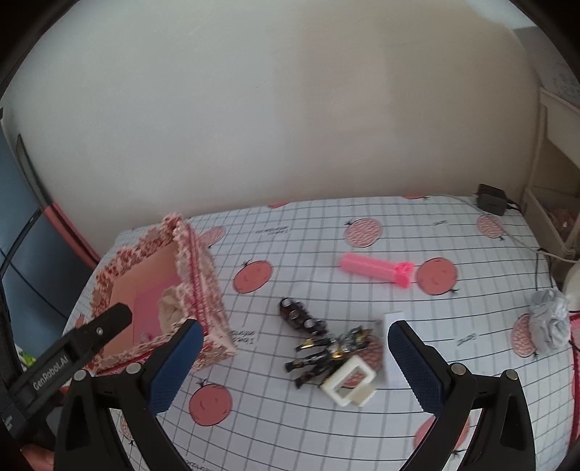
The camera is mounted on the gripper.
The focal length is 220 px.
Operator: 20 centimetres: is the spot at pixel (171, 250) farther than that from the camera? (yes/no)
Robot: yes
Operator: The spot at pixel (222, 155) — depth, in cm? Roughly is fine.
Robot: That's 53 centimetres.
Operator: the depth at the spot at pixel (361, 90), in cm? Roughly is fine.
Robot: Estimated at 37 centimetres.
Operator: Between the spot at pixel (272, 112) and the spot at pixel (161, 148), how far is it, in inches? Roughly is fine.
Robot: My estimate is 14 inches.
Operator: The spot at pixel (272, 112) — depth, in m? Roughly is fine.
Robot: The spot at pixel (272, 112) sits about 0.44 metres away.
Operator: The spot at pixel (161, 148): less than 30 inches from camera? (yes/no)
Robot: yes
